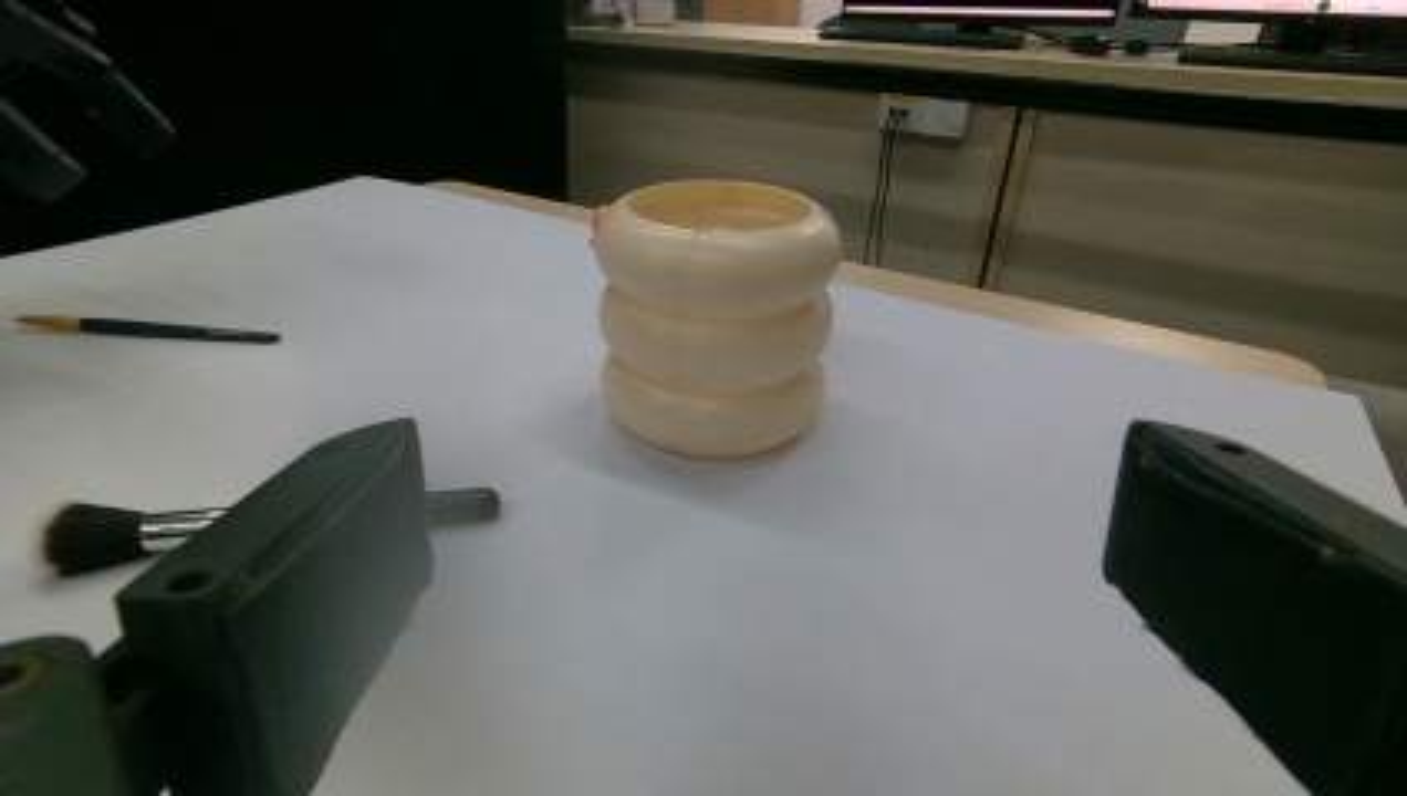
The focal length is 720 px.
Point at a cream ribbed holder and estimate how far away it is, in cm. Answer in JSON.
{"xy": [721, 316], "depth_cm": 27.3}
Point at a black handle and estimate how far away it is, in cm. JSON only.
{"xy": [117, 535], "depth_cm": 24.3}
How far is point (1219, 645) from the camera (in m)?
0.072
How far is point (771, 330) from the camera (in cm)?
28.1
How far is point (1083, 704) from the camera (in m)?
0.208
